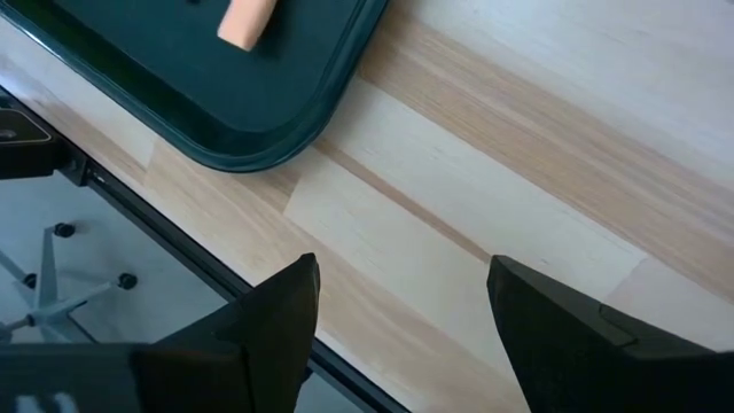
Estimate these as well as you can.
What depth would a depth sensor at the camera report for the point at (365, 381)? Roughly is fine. 225 millimeters
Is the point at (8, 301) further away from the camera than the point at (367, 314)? Yes
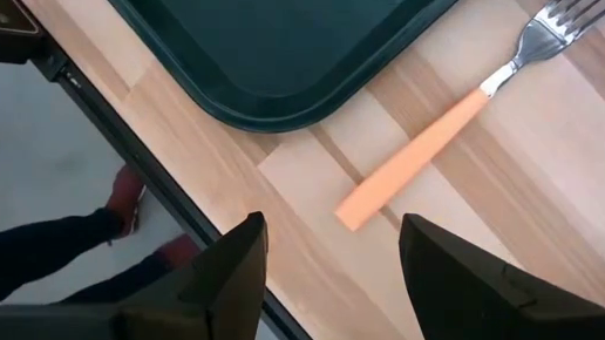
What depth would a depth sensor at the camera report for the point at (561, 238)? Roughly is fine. 231 millimeters
